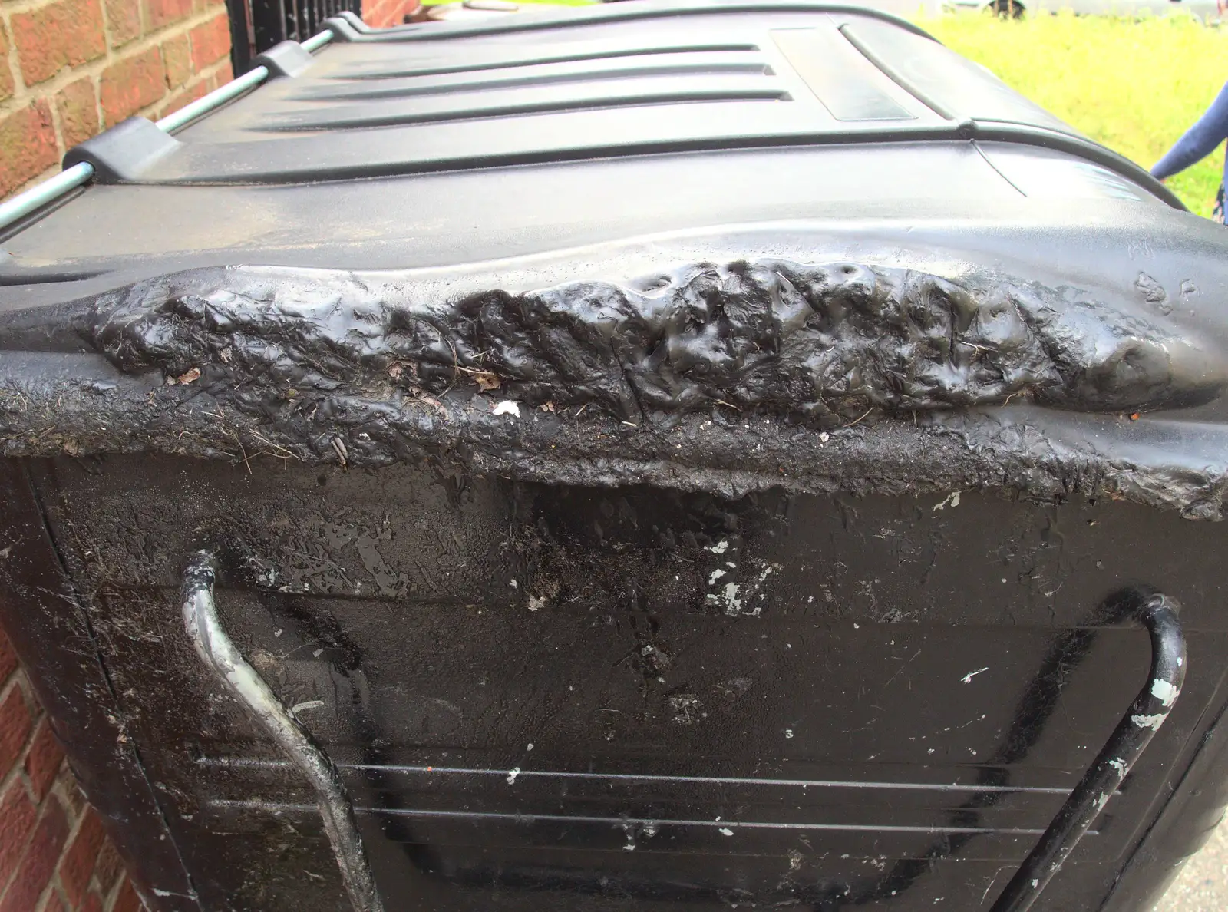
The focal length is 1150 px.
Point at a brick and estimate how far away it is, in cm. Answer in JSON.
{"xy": [132, 85], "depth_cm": 138.4}
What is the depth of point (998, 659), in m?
0.854
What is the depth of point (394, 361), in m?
0.765
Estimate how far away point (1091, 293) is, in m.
0.772
